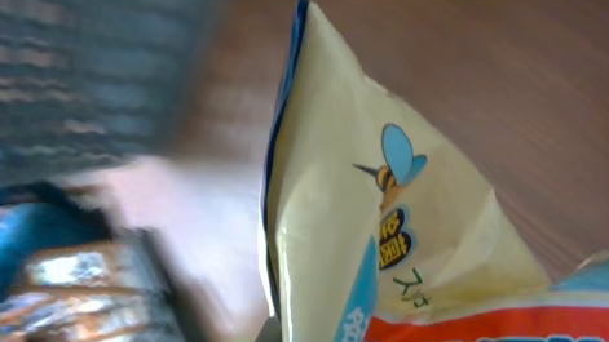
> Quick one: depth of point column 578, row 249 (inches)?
8.5 in.
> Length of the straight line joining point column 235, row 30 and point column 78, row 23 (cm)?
It's about 13.8 cm.
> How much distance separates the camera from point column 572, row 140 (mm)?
That's 216 mm.
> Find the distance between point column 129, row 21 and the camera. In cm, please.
Point column 129, row 21 sits about 36.7 cm away.
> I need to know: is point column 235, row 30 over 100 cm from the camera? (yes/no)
no
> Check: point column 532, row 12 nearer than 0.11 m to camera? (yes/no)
no
